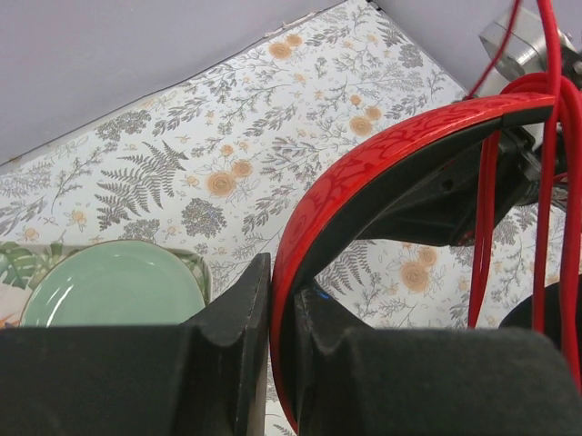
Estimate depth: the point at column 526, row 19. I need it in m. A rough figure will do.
It's about 0.20 m away.
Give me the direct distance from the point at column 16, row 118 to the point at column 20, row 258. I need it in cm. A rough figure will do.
18 cm or so.
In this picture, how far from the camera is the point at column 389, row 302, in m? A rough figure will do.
Estimated at 0.50 m.
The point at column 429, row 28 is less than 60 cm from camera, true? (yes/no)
no
